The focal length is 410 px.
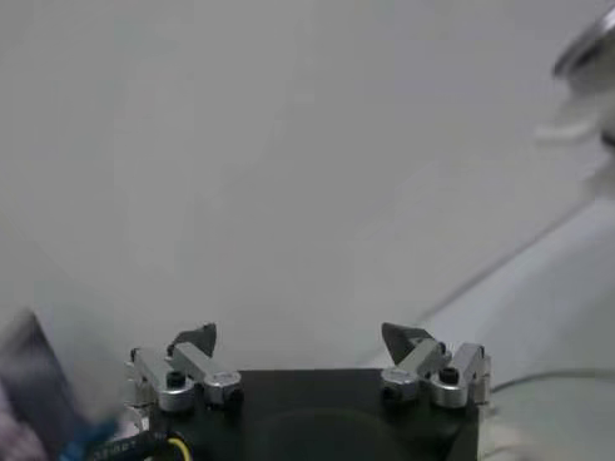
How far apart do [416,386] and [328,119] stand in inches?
21.34

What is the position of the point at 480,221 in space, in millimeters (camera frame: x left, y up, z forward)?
(-262, 14, 648)

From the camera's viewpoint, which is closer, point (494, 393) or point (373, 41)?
point (494, 393)

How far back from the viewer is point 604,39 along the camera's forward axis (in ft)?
1.234

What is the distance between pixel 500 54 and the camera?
23.84 inches

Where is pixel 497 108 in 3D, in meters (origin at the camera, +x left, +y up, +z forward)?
(-0.275, 0.177, 0.618)

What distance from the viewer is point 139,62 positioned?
65.8cm

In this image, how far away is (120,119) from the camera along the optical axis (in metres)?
0.681

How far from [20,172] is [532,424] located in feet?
2.795

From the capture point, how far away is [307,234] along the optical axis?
2.245 feet

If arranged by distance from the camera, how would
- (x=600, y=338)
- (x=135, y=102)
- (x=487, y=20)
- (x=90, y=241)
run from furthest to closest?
(x=90, y=241) → (x=135, y=102) → (x=487, y=20) → (x=600, y=338)

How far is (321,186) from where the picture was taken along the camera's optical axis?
0.668 meters

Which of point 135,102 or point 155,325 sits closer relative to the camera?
point 135,102

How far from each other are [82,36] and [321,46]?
1.305 feet

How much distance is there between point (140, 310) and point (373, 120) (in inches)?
20.90

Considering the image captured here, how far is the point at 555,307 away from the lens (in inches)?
18.75

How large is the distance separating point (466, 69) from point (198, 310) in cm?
58.2

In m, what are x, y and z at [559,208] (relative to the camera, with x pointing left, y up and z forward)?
(-0.370, 0.032, 0.631)

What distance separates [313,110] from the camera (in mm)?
648

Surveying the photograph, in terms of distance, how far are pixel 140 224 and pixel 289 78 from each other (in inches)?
14.21

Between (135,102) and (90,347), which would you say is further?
(90,347)

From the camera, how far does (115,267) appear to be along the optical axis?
73.8cm

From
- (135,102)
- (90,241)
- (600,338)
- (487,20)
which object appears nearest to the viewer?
(600,338)
